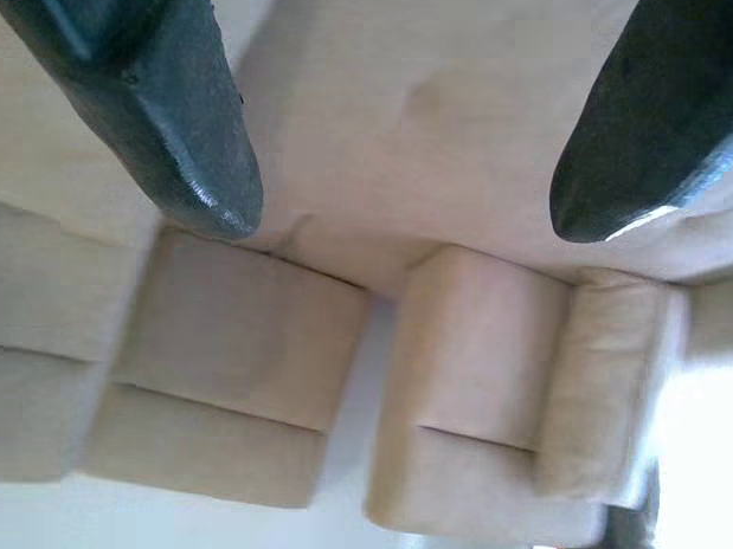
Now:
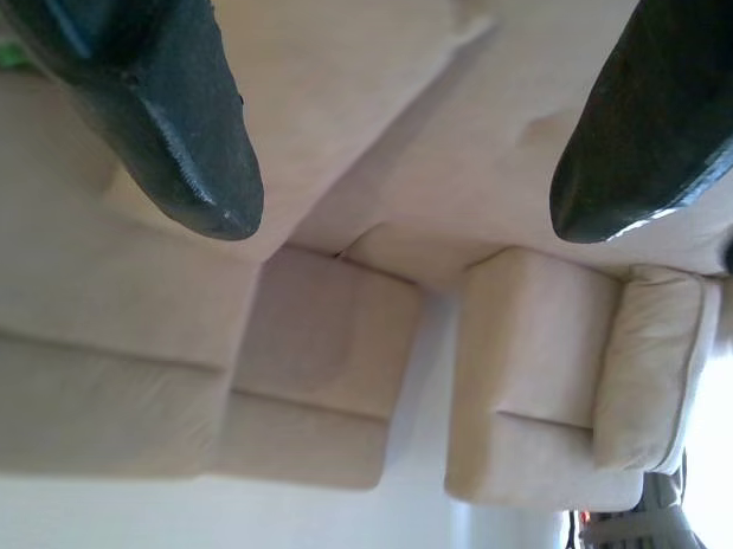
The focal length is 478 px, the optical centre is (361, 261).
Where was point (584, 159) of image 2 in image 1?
on the gripper
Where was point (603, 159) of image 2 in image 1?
on the gripper
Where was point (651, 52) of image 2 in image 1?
on the gripper
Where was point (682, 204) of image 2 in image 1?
on the gripper
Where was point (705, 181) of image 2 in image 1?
on the gripper
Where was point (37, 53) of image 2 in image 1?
on the gripper
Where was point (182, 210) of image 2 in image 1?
on the gripper
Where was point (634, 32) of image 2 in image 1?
on the gripper
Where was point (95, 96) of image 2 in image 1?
on the gripper
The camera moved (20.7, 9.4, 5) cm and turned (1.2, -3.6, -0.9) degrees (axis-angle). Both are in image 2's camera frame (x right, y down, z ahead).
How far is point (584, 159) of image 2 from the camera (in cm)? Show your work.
In image 1: it moves with the camera, so can't triangulate
Depth by eye ~ 8.7 cm
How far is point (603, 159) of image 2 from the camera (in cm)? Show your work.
In image 1: it moves with the camera, so can't triangulate
Depth by eye ~ 8.1 cm
